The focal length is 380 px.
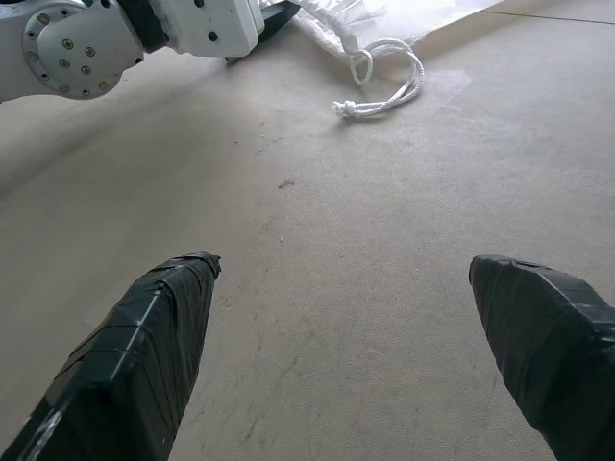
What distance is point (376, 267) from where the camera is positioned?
145 mm

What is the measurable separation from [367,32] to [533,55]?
3.89 inches

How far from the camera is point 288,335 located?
135mm

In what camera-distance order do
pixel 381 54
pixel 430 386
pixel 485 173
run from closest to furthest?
pixel 430 386
pixel 485 173
pixel 381 54

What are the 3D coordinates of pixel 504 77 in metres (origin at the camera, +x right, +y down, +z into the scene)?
(0.113, -0.089, 0.211)

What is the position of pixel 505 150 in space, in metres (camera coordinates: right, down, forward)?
(0.093, -0.039, 0.173)

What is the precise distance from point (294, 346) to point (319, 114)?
0.137 metres

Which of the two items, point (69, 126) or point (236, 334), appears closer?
point (236, 334)

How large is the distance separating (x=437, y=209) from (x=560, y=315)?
9.5 cm

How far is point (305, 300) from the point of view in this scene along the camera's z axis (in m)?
0.143

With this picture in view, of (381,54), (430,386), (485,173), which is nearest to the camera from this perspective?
(430,386)

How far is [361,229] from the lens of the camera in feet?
0.518

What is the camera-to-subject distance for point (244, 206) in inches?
7.09

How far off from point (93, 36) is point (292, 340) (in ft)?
0.698

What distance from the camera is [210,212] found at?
7.18 inches

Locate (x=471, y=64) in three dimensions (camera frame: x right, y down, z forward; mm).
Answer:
(100, -102, 224)

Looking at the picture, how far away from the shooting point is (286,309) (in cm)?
14.2

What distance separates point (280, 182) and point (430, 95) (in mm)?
101

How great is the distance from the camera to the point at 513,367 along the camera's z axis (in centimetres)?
8.0

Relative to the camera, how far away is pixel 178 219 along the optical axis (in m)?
0.183

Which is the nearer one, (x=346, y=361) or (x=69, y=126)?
(x=346, y=361)

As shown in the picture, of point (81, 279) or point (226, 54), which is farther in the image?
point (226, 54)

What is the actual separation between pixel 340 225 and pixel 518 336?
0.091 meters
